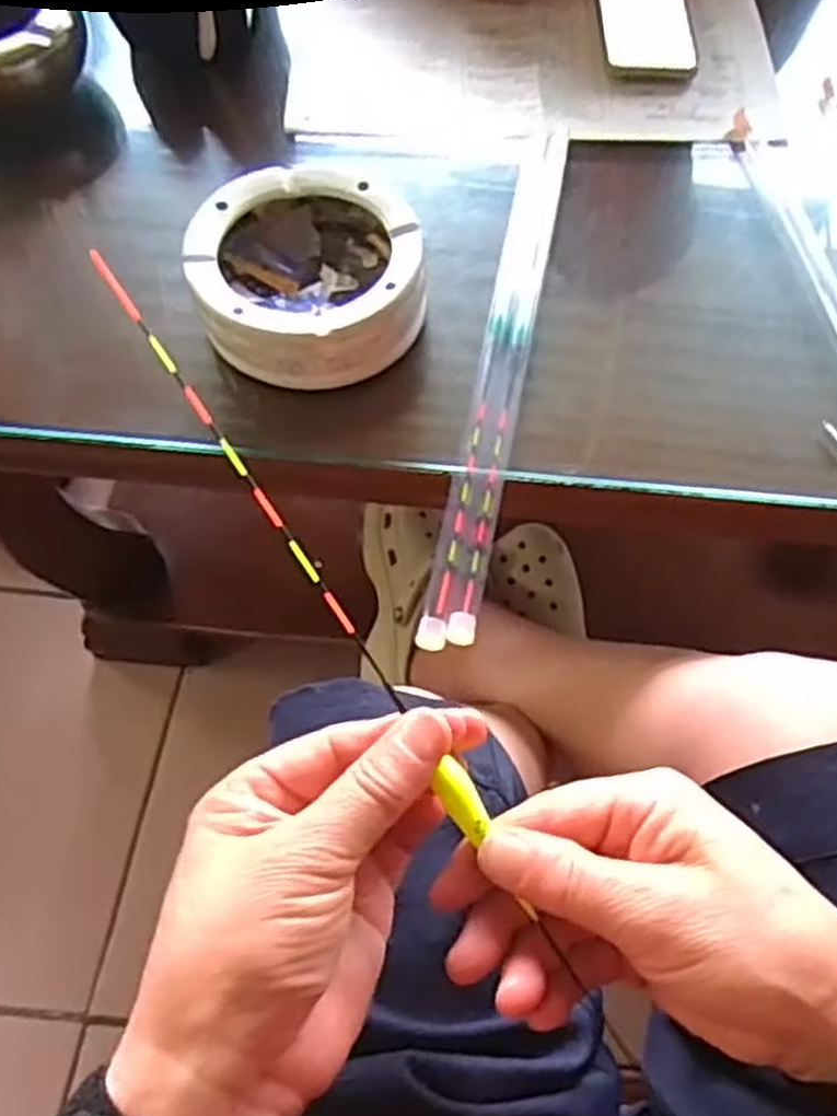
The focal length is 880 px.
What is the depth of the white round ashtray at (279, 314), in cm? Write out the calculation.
Opposite edges: (183, 275), (426, 275)
True size ≈ 15.5 cm
Size in the image = 426 − 183 = 243 px
Distance from the camera = focal length × true size ÷ size in the image = 880 × 15.5 ÷ 243 = 56.1 cm
